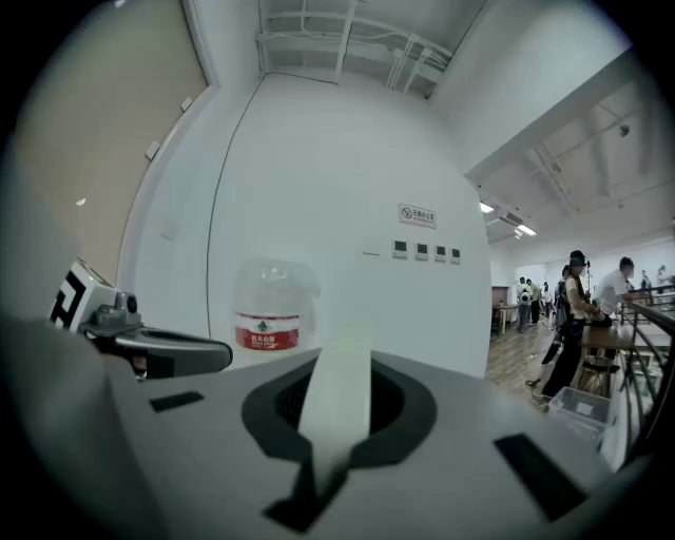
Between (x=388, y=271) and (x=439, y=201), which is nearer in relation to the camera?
(x=388, y=271)

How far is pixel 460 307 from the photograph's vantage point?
2.647 feet

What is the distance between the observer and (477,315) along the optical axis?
0.83 metres

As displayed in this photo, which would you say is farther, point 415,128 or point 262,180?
point 415,128

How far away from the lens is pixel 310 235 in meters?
0.71

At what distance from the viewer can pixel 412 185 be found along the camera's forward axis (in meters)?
0.85

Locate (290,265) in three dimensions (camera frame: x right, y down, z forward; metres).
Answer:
(-0.149, -0.009, 0.455)

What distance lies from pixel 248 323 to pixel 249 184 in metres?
0.68

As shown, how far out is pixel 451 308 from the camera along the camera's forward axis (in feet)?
2.61

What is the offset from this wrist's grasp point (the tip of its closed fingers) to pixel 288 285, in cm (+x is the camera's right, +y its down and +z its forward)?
(-14.1, -0.5, 32.6)

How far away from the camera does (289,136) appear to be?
2.477 feet

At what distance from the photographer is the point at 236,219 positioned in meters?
0.66

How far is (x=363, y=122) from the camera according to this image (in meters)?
0.86

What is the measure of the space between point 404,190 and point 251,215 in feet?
2.72

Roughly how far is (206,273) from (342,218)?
689mm

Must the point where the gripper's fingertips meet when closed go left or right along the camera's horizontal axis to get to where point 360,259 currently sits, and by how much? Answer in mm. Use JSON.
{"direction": "right", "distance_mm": 96}

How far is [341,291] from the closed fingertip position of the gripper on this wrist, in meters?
0.60

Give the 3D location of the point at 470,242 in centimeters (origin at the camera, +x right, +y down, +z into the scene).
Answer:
(86.4, -17.6, 88.0)

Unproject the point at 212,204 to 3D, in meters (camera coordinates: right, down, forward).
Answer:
(-0.644, -0.322, 0.636)

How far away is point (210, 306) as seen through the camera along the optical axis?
0.59m

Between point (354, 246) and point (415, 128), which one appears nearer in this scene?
point (354, 246)

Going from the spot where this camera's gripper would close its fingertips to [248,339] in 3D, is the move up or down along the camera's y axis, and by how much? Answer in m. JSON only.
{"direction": "down", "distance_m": 0.145}

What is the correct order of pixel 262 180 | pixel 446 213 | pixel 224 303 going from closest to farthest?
pixel 224 303 < pixel 262 180 < pixel 446 213

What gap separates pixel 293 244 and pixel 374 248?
381 millimetres

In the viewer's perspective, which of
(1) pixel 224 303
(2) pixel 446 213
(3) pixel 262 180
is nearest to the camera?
(1) pixel 224 303

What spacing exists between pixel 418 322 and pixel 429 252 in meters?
0.38

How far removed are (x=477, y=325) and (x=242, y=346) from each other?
1262mm
